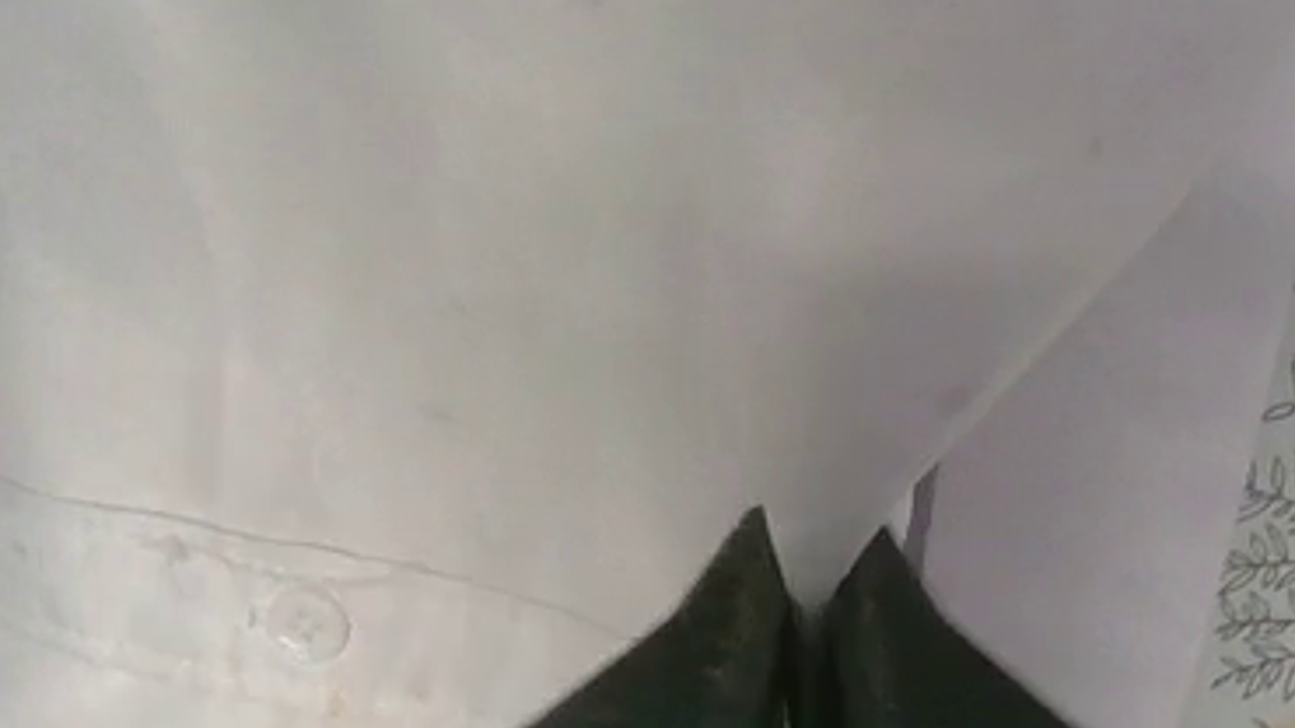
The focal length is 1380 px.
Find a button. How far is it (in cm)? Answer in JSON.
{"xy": [306, 621], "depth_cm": 24.3}
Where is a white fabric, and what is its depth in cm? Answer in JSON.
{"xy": [498, 82], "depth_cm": 21.9}
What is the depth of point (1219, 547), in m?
0.218
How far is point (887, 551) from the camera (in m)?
0.126
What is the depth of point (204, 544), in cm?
24.3
